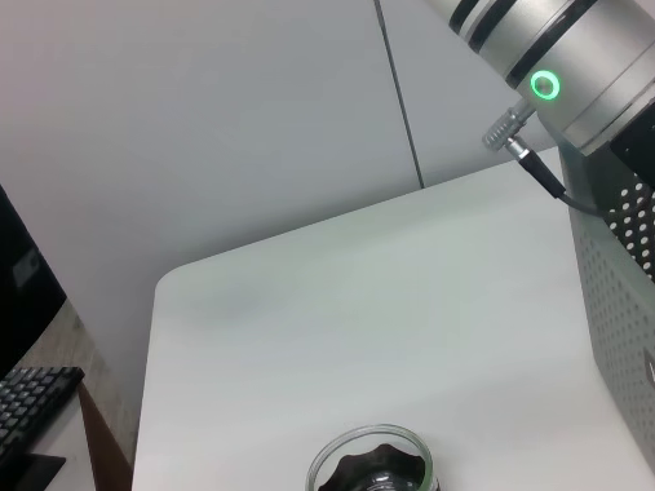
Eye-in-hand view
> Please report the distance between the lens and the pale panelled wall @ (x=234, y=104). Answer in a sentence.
The pale panelled wall @ (x=234, y=104) sits about 753 millimeters away.
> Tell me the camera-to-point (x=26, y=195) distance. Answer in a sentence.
It's about 787 millimeters away.
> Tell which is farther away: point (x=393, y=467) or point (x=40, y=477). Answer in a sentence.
Point (x=40, y=477) is the farther one.
